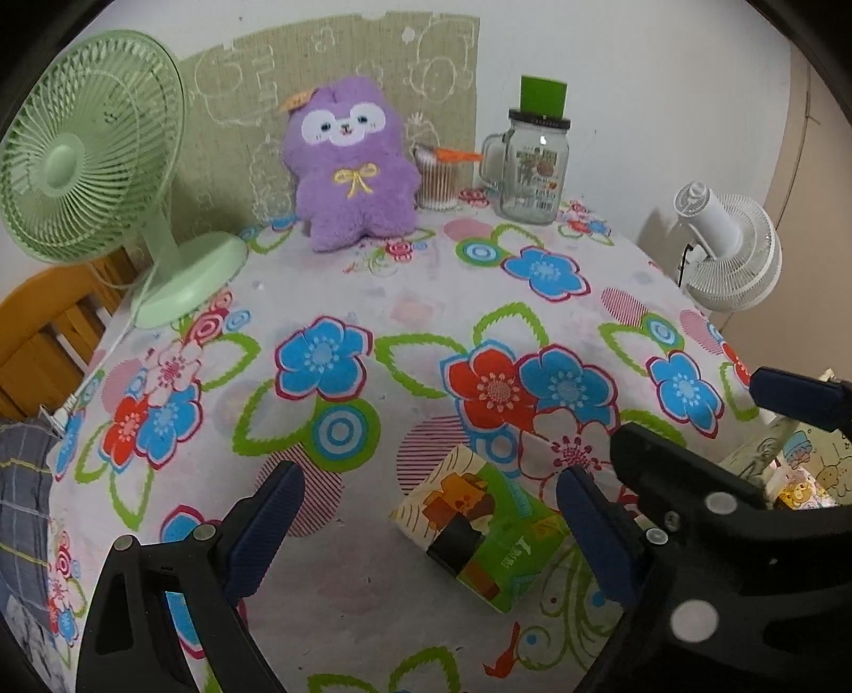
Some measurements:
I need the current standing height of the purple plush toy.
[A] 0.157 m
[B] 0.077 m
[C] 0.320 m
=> A
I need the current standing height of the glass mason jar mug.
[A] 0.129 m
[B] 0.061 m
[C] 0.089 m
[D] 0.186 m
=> A
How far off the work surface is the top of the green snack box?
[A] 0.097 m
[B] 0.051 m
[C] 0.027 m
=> C
